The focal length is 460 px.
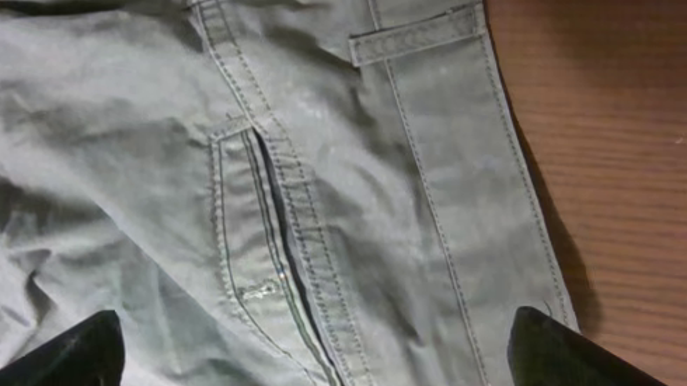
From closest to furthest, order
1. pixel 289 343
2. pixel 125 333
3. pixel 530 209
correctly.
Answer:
pixel 530 209
pixel 289 343
pixel 125 333

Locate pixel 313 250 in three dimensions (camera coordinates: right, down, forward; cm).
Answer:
(-1.4, 2.5, 20.2)

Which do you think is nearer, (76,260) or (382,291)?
(382,291)

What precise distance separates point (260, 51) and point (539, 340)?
0.495 ft

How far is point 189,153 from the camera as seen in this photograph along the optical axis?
8.23 inches

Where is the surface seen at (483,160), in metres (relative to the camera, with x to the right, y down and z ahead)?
(0.055, -0.013, 0.183)

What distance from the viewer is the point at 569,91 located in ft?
0.561

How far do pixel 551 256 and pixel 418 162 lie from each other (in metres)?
0.063

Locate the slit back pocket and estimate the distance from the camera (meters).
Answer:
(286, 274), 0.204 meters

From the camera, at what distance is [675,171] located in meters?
0.171

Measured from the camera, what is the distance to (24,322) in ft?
0.828

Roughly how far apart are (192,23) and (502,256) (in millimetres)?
162

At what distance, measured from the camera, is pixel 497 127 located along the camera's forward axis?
0.179 metres

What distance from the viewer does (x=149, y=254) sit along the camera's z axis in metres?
0.221

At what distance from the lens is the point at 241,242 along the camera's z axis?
20.7cm

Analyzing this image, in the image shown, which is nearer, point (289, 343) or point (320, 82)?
point (320, 82)

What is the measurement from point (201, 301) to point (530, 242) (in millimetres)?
151

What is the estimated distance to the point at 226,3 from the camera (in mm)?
186
